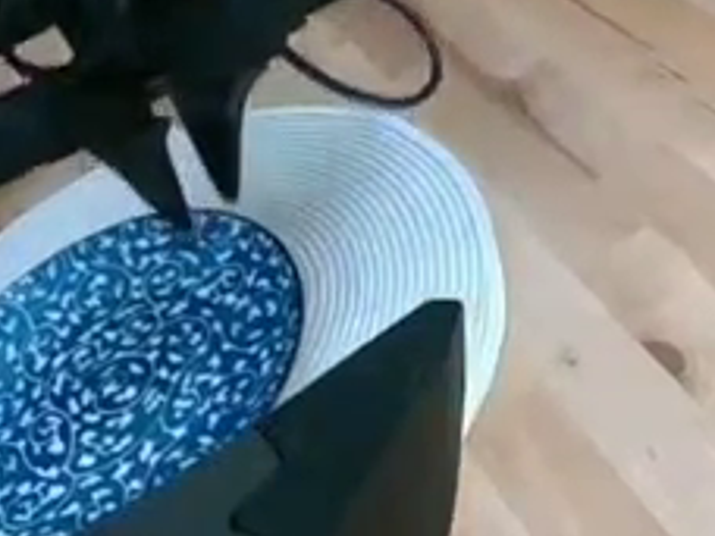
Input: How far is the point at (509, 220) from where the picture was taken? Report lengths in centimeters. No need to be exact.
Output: 53 cm
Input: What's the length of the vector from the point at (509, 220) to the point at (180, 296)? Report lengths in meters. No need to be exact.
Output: 0.18 m
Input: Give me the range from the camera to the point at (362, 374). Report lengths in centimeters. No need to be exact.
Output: 9 cm
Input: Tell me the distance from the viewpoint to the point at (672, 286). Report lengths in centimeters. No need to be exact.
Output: 46 cm
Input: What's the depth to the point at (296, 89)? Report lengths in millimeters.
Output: 681 mm
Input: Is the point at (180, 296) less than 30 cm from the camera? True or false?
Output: false
